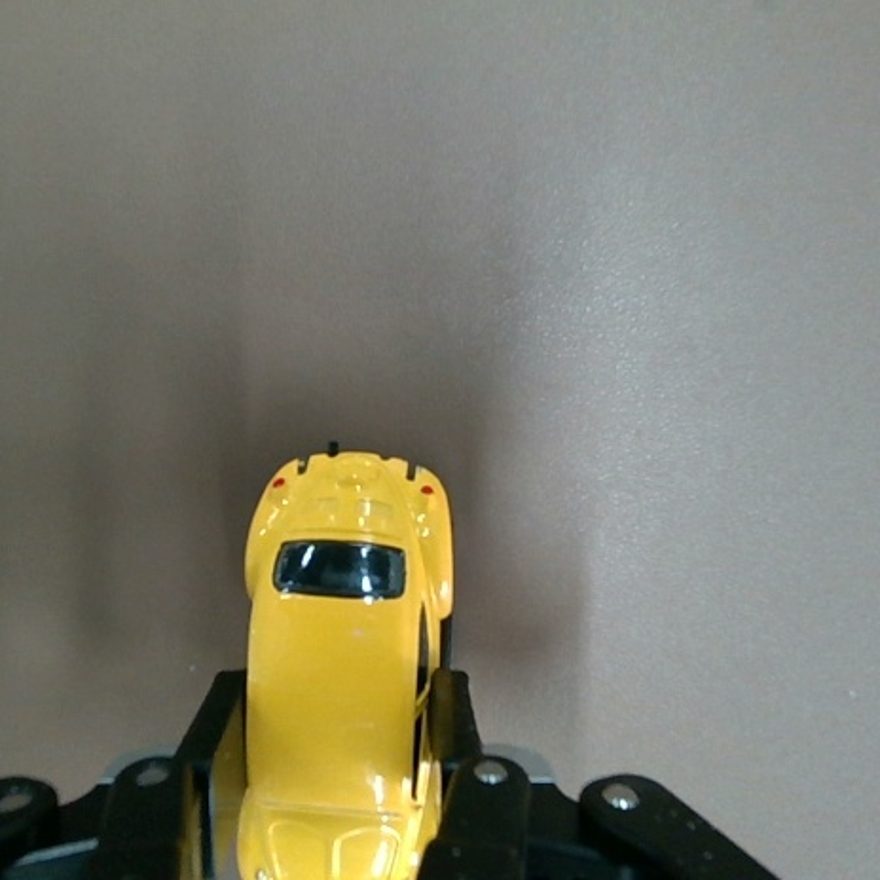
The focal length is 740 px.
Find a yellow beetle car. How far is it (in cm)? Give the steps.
Pixel: (348, 556)
Endpoints: (250, 661), (439, 666)
Size in pixels = sqrt((439 - 250)^2 + (666 - 661)^2) = 189 px
Real size: about 4.0 cm
Distance from the camera = focal length * real size / size in pixels = 740 * 4.0 / 189 = 15.7 cm
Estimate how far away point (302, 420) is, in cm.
17.3
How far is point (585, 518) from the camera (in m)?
0.170
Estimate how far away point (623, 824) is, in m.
0.101
